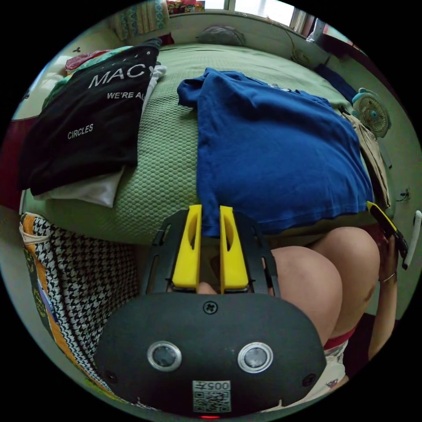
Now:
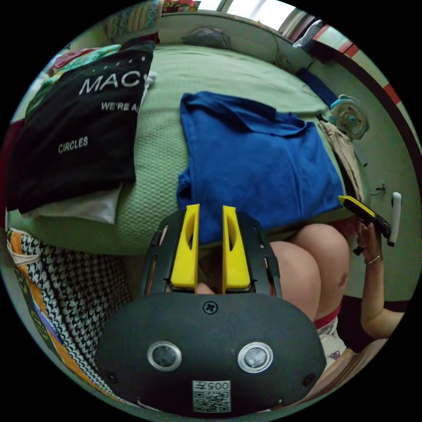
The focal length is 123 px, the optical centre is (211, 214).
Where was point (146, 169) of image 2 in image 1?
[149, 154]
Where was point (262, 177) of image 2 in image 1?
[279, 165]
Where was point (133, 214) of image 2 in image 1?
[132, 198]
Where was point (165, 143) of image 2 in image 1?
[170, 128]
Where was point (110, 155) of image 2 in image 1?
[112, 139]
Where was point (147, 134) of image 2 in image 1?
[153, 121]
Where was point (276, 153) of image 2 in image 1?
[296, 140]
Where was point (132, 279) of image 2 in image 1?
[141, 271]
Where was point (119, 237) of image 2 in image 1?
[118, 222]
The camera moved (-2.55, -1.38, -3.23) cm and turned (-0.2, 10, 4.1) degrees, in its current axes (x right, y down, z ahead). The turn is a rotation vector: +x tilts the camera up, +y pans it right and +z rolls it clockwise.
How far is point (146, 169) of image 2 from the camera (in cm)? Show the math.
Match in image 1: (149, 154)
Lens distortion: too large to triangulate
Depth by eye ≈ 18.0 cm
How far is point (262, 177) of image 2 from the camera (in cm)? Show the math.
Match in image 1: (279, 165)
Lens distortion: too large to triangulate
Depth by eye ≈ 21.2 cm
